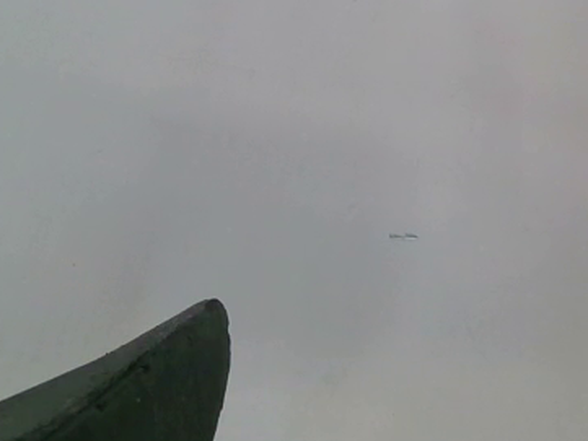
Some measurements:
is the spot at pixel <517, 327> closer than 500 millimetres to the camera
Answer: Yes.
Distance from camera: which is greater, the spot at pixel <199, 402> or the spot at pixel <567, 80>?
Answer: The spot at pixel <567, 80>.
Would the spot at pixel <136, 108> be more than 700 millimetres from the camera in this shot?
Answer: No.
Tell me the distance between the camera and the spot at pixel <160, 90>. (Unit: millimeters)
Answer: 349 millimetres.
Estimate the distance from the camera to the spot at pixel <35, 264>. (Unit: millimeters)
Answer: 311 millimetres.
